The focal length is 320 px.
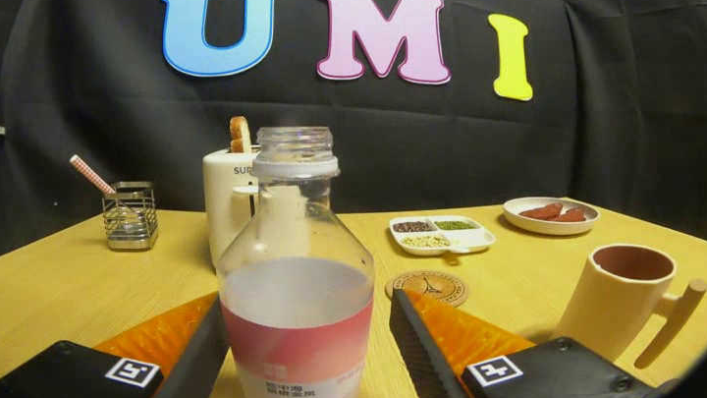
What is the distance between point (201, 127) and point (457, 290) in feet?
1.951

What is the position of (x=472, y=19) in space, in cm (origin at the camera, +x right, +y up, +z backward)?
(35.4, 56.0, -72.5)

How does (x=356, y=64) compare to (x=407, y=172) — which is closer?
(x=356, y=64)

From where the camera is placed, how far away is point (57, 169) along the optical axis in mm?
531

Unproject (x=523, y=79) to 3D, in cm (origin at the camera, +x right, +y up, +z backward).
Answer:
(52.3, 38.9, -80.6)

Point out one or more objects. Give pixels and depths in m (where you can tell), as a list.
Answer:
- white toaster [228,202]: 0.334 m
- wire holder [132,217]
- cream cup [619,300]
- divided dish [442,234]: 0.495 m
- small plate [550,214]
- wooden counter [26,297]

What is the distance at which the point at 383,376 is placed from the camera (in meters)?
0.210

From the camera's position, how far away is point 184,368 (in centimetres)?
8.0

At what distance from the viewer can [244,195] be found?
329mm

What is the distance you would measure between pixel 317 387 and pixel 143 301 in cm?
26.0

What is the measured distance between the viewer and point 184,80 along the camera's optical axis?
22.80 inches

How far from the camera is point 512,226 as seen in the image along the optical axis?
0.555m

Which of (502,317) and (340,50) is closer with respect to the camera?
(502,317)

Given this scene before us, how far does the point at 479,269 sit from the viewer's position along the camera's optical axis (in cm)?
39.3

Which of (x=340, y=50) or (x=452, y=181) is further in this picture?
(x=452, y=181)

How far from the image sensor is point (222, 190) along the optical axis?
13.01 inches

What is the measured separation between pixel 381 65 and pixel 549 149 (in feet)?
2.069

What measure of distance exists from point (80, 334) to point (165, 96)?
581 millimetres
